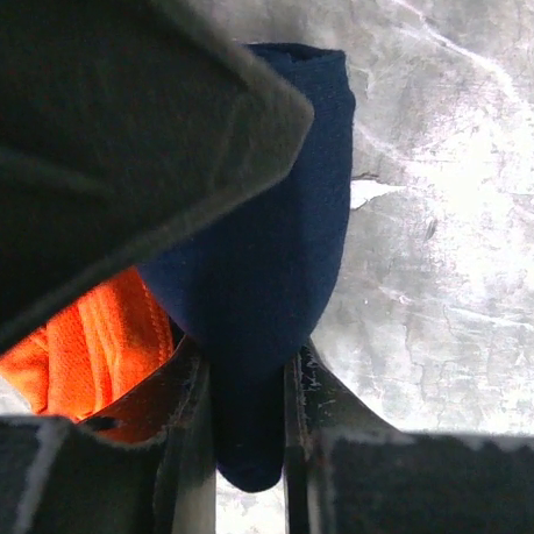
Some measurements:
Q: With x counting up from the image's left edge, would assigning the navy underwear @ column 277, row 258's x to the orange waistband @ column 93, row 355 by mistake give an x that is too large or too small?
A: Too large.
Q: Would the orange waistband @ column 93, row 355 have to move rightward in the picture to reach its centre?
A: Yes.
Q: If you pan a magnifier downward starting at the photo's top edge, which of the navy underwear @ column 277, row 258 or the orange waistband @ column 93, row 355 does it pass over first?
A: The navy underwear.
